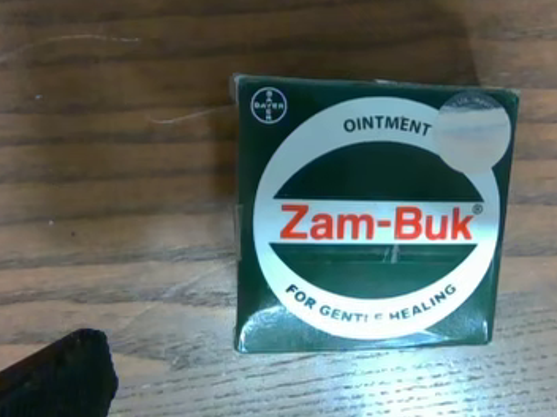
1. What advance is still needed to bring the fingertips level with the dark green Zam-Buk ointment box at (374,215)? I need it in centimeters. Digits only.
2.6
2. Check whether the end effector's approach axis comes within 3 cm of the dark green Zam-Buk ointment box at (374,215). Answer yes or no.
Yes.
